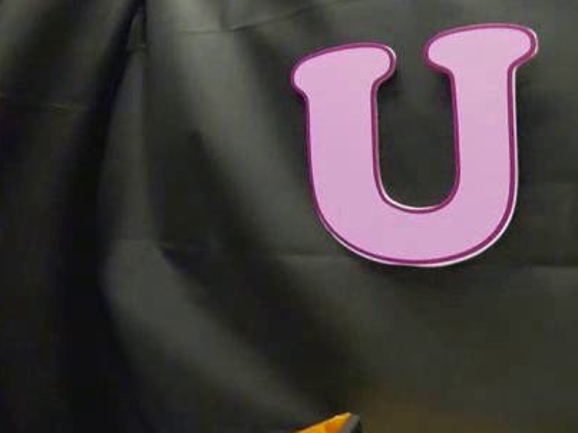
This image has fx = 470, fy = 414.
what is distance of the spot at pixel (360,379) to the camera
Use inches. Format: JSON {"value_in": 22.3}
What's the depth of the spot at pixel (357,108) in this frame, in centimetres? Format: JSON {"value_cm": 52.5}
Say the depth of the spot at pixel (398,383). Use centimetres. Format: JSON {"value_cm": 53.7}
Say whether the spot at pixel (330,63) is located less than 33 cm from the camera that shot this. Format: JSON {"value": false}
